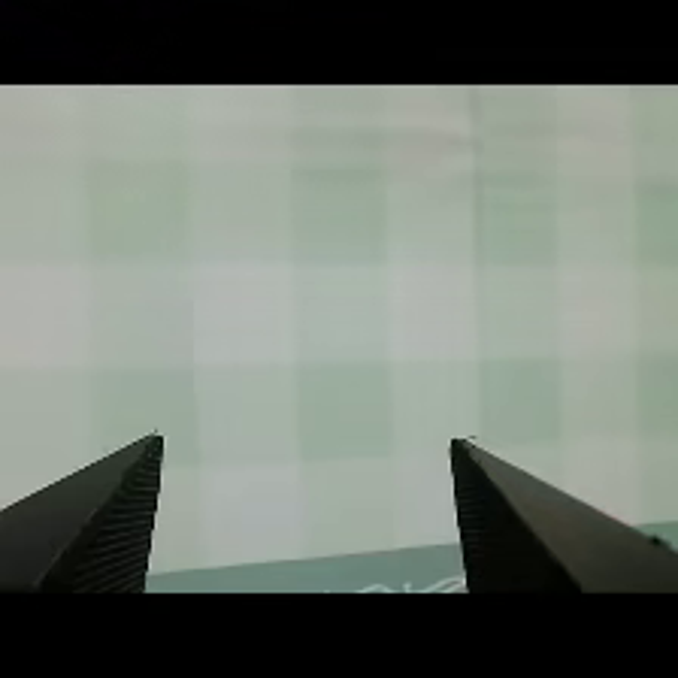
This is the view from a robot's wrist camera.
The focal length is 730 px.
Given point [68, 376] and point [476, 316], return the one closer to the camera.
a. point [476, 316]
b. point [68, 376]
b
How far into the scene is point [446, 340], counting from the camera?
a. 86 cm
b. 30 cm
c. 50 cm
b
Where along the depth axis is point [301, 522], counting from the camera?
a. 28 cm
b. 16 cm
a
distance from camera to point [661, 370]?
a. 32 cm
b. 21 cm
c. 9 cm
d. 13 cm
a
